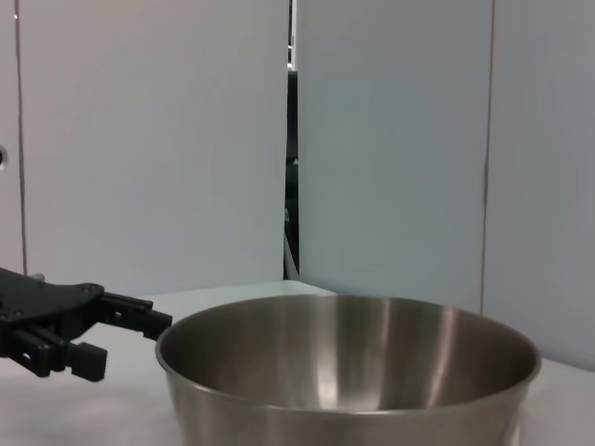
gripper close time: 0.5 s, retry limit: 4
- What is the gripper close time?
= The gripper close time is 0.5 s.
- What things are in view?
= A metal bowl, a black robot gripper, and pale upright panels around a white surface.
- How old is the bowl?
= Can't tell from the photo.
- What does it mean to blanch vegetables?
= Boil briefly, then chill in ice water.
- Checking: how far is the bowl at <353, 362> from pixel <55, 202>? (Unit: millimetres) Number only.
= 523
- Who's closer to the camera, the bowl at <353, 362> or pixel <136, 45>?
= bowl at <353, 362>
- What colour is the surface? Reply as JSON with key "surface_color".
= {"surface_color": "white"}
- Estimate the distance between the camera and pixel <424, 175>. (Unit: millimetres) Number only.
= 737
- Depth-wise, which is further back, pixel <538, 85> or pixel <540, 396>?
= pixel <538, 85>
